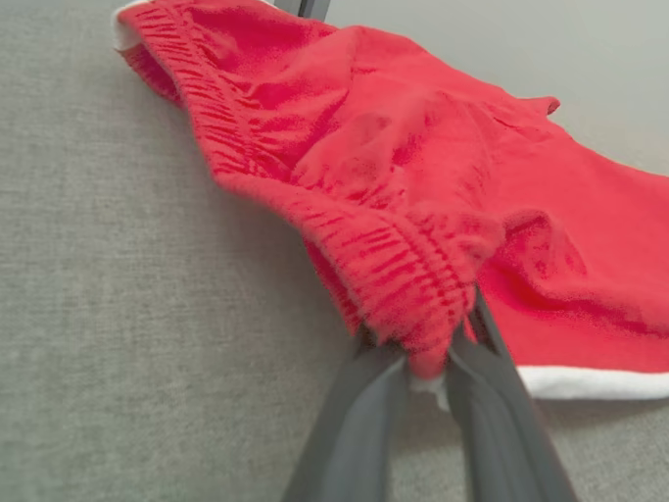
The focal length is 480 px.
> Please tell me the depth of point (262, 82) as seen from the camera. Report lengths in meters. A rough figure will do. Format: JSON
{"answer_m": 0.19}
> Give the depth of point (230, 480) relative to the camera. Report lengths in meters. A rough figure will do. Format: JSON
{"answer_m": 0.11}
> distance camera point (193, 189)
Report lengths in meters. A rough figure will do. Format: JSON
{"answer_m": 0.17}
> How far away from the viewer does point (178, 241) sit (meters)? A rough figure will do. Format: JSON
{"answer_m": 0.16}
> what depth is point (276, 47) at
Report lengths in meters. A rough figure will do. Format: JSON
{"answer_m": 0.22}
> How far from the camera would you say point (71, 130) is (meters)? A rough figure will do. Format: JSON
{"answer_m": 0.18}
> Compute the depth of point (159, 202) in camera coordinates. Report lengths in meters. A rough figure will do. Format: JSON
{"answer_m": 0.17}
